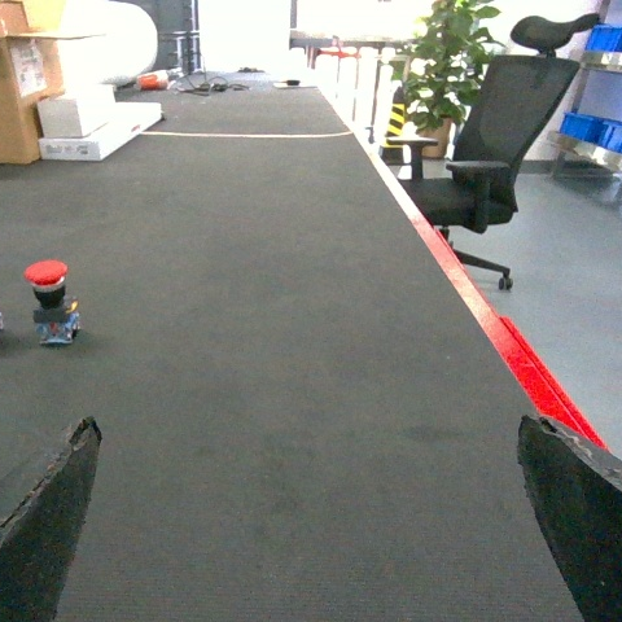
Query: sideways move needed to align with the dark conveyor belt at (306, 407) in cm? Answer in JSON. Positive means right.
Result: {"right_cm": 2.7}
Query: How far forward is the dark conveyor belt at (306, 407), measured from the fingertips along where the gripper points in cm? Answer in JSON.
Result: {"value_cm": 27.1}
